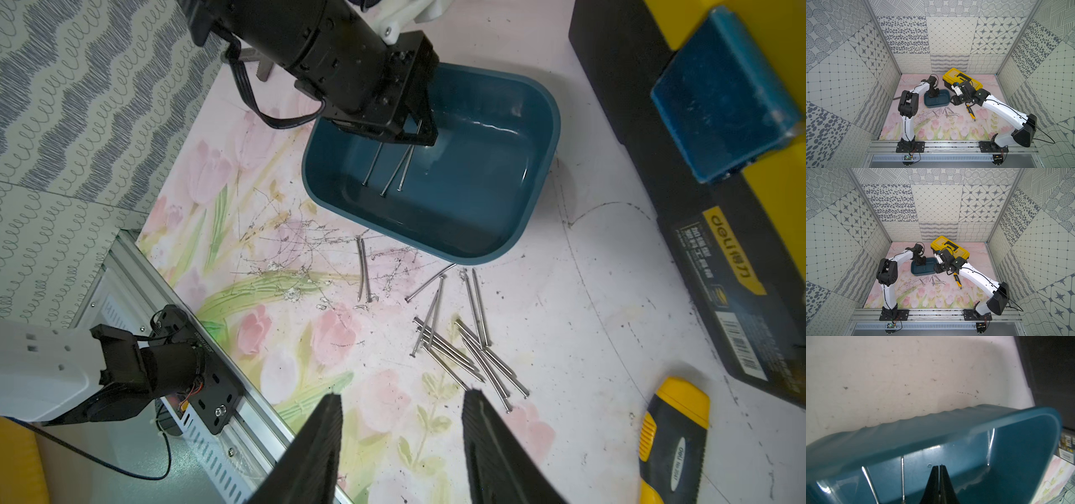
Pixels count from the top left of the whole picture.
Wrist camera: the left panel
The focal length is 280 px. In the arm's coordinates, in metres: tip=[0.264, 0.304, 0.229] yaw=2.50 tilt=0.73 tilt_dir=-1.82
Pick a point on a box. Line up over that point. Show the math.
Box: pixel (392, 170)
Where the gripper would land: (466, 340)
Error right in the image ≈ -0.082 m
Error up in the image ≈ 0.186 m
Image right, in the arm's axes = (cos(yaw), sin(yaw)) = (cos(2.50), sin(2.50)) = (-0.801, 0.598)
Image up, in the arm's axes = (-sin(yaw), cos(yaw)) = (-0.598, -0.801)
Move = error right × image right + error up × image up = -0.082 × (-0.801, 0.598) + 0.186 × (-0.598, -0.801) = (-0.046, -0.198) m
New position = tip + move = (0.264, 0.304) + (-0.046, -0.198) = (0.218, 0.106) m
Distance to move = √((-0.046)² + (-0.198)²) = 0.203 m
Already lined up (within 0.02 m)? 0.203 ≥ 0.02, so no
